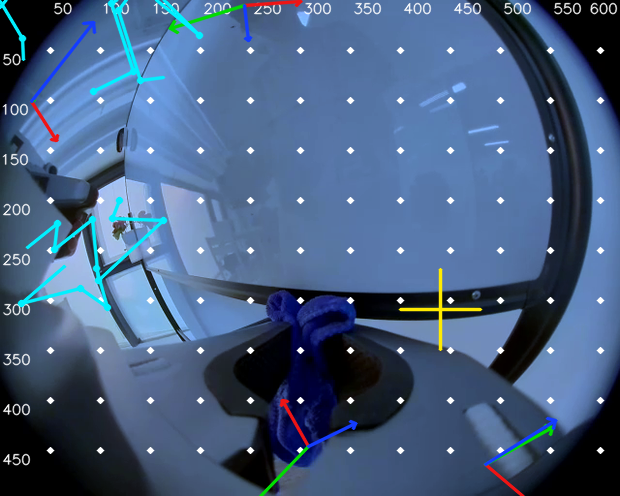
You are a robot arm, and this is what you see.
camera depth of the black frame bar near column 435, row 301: 7.8 centimetres
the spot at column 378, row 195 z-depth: 6.3 centimetres
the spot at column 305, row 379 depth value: 8.5 centimetres
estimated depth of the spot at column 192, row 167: 11.6 centimetres
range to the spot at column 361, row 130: 5.5 centimetres
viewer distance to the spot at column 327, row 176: 7.0 centimetres
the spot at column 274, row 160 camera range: 8.1 centimetres
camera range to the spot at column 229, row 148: 9.1 centimetres
